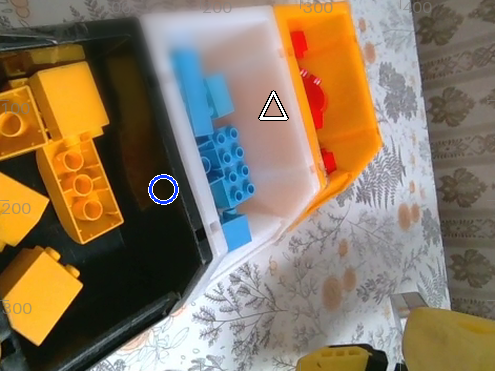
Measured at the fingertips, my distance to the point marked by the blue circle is 0.146 metres.
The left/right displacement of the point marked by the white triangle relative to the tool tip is 0.058 metres right.
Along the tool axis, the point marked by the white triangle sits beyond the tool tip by 0.233 metres.
